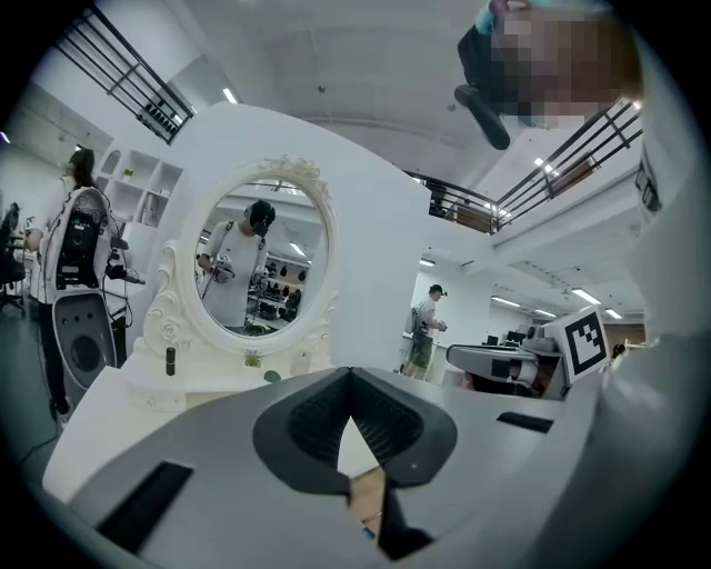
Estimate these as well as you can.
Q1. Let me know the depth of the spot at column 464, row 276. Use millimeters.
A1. 3644 millimeters.

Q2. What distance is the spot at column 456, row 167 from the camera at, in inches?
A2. 145.1 inches.

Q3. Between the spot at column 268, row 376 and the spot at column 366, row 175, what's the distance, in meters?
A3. 1.241 meters.

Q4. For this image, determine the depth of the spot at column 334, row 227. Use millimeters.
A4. 655 millimeters.

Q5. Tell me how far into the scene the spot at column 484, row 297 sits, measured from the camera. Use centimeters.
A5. 356.6 centimeters.

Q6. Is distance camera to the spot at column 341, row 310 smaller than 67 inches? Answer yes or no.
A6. Yes.

